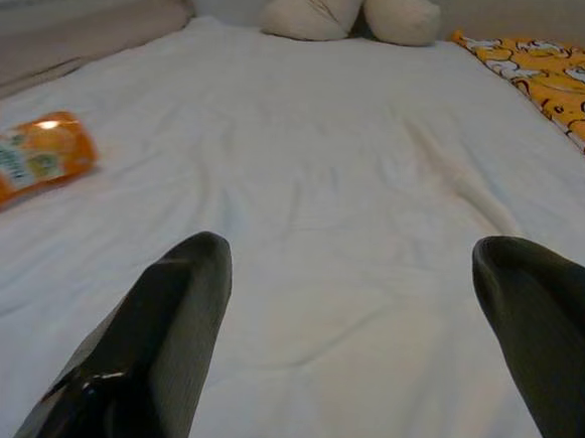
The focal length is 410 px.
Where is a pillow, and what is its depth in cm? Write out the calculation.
Location: (401, 18)
Edges: (364, 10), (439, 10)
Apparent size = 439 - 364 = 75 px
Real size ≈ 18.9 cm
Distance = focal length * real size / apparent size = 410 * 18.9 / 75 = 103.3 cm
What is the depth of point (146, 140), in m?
0.463
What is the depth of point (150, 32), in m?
0.931
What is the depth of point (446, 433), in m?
0.219
